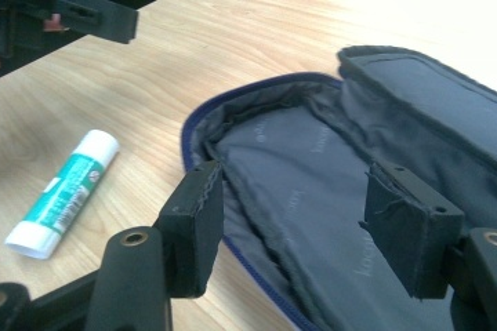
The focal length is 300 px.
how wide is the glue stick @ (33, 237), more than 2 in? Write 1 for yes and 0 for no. 0
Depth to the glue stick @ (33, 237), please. ~0.183 m
